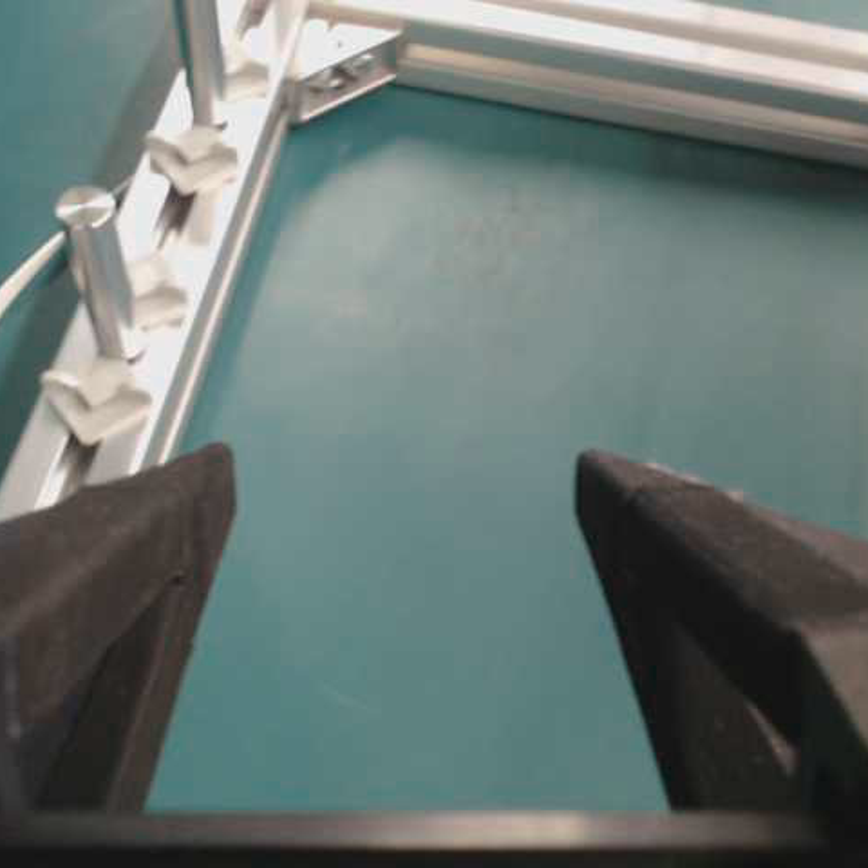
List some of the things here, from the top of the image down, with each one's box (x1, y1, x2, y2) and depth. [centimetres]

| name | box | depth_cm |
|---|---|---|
| silver metal peg | [174, 0, 226, 127] | 30.2 |
| white plastic clip | [224, 40, 269, 101] | 34.1 |
| white plastic clip | [145, 127, 239, 195] | 31.7 |
| silver metal peg | [56, 186, 143, 360] | 24.3 |
| white plastic clip | [128, 251, 188, 331] | 29.4 |
| white plastic clip | [42, 356, 152, 447] | 27.5 |

